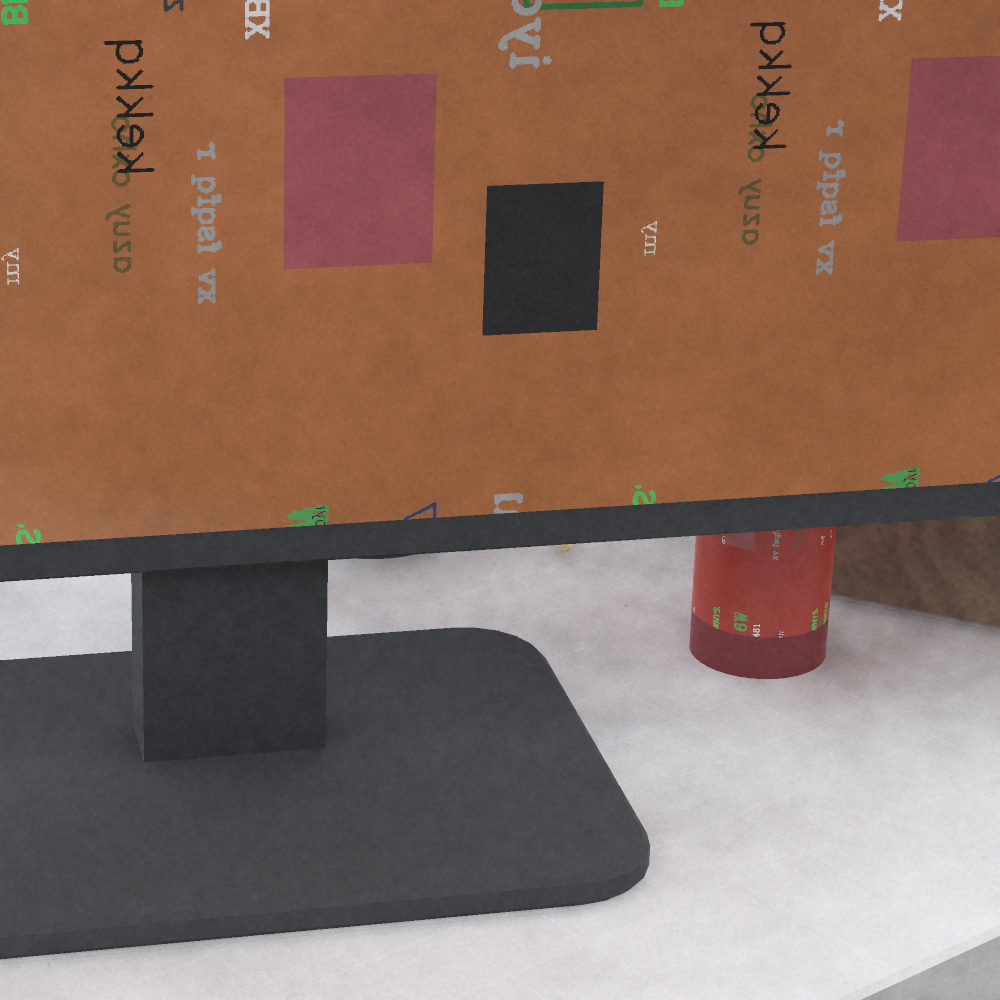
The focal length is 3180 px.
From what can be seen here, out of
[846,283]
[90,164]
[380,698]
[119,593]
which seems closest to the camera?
[90,164]

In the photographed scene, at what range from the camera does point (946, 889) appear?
0.915 m

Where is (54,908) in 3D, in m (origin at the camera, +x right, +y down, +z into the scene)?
(-0.122, 0.111, 0.869)

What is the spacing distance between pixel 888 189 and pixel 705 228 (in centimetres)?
5.6

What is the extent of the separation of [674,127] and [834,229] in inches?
2.35

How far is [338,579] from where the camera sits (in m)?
1.101

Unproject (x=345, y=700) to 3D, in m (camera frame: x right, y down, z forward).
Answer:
(-0.048, 0.062, 0.992)

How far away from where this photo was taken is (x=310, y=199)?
883 millimetres

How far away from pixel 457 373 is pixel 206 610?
0.339 feet

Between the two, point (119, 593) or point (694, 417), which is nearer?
point (694, 417)

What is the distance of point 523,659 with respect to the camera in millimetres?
1024

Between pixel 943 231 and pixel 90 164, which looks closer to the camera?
pixel 90 164

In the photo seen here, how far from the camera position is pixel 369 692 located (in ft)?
3.275

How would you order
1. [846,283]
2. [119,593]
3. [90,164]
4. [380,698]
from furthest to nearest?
1. [119,593]
2. [380,698]
3. [846,283]
4. [90,164]

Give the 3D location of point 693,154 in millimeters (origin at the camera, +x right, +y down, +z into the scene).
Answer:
(55, -98, 905)

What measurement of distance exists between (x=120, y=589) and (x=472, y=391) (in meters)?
0.218

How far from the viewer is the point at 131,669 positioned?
1.008 meters

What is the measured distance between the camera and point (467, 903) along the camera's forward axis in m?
0.888

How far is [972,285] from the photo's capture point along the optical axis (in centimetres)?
94.2

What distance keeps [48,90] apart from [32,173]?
23mm

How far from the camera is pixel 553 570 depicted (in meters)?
1.114

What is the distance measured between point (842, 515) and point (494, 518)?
109 mm
